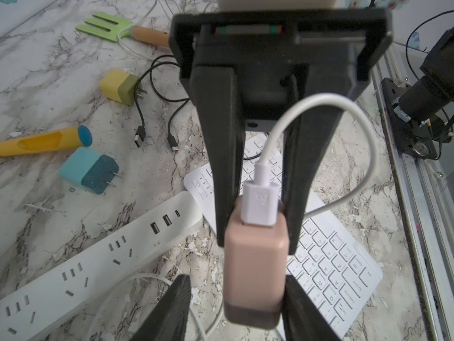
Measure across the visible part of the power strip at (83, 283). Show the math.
True span ≈ 4.3 cm
Opposite edges: (69, 258), (93, 299)
Apparent span = √((93 - 69)² + (299 - 258)²) = 48 px
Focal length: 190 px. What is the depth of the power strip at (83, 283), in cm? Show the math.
Distance = focal length × true span / apparent span = 190 × 4.3 / 48 = 17.0 cm
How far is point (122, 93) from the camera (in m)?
0.286
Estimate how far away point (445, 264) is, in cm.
26.2
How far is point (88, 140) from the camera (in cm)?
24.5
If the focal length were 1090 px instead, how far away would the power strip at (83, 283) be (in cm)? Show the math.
Distance = focal length × true span / apparent span = 1090 × 4.3 / 48 = 97.6 cm
